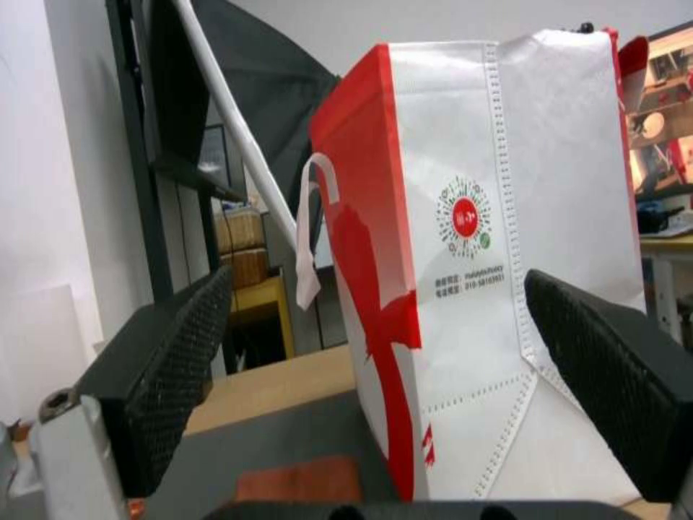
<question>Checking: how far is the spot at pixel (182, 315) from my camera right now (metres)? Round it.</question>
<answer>0.09</answer>
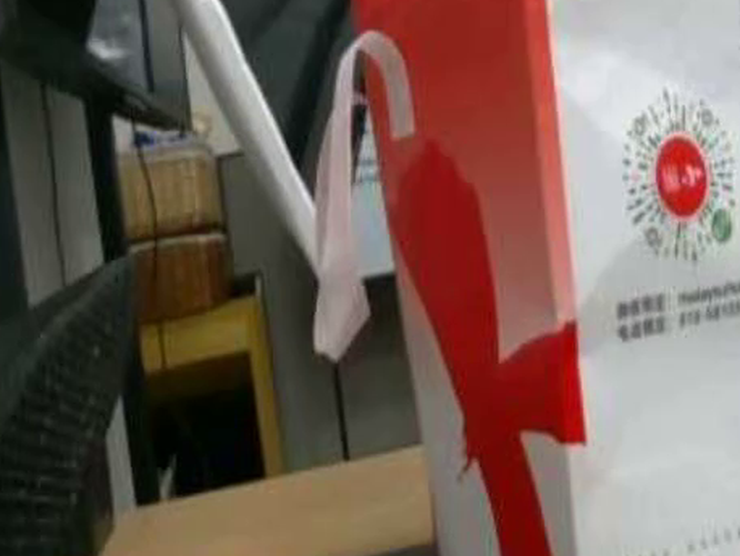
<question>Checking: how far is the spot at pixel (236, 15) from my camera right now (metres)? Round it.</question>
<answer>1.02</answer>
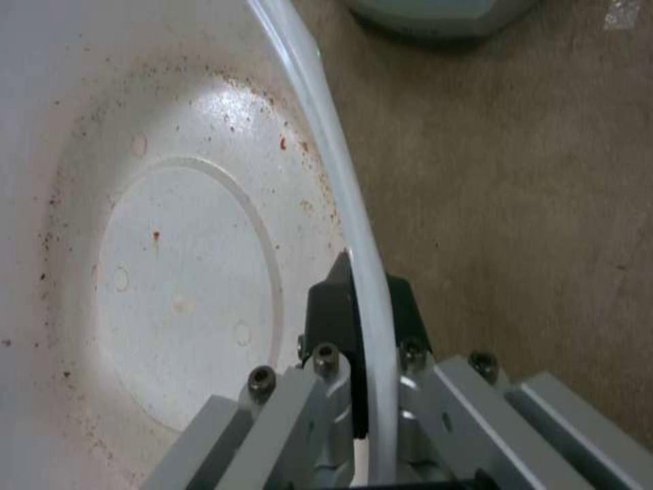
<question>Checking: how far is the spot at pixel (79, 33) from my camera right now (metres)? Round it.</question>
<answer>0.14</answer>
